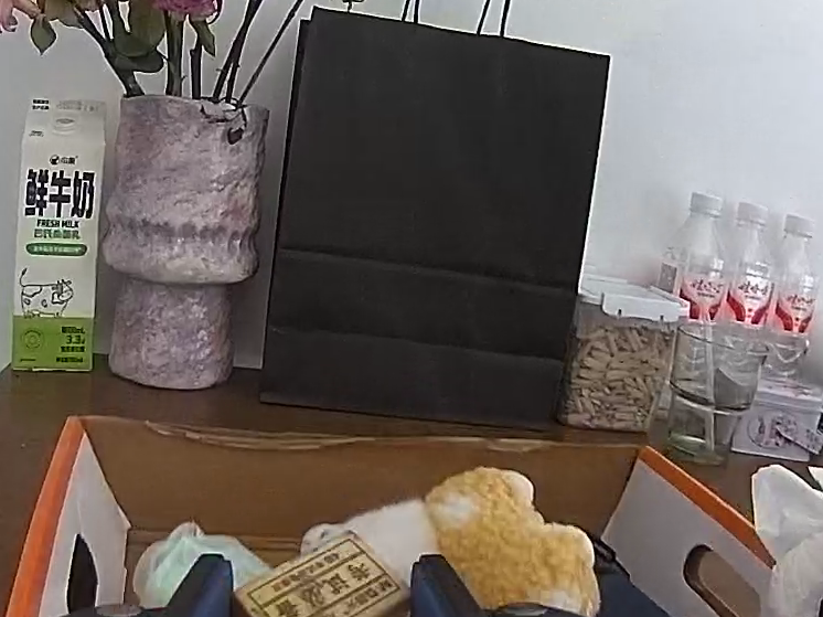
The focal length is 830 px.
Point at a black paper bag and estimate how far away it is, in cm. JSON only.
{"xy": [431, 231], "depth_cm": 66.3}
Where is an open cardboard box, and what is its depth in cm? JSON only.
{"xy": [67, 518], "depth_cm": 32.7}
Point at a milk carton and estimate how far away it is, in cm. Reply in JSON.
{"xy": [59, 236], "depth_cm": 66.1}
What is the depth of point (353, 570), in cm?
16.4
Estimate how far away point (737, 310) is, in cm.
74.9
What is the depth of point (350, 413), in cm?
68.8
